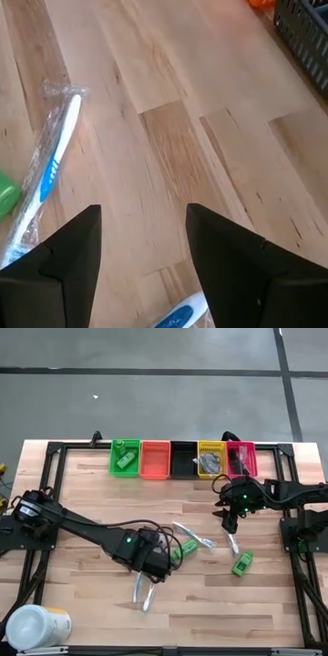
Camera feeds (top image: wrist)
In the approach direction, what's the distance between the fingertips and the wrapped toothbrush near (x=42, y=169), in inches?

5 inches

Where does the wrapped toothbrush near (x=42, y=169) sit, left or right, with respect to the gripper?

left

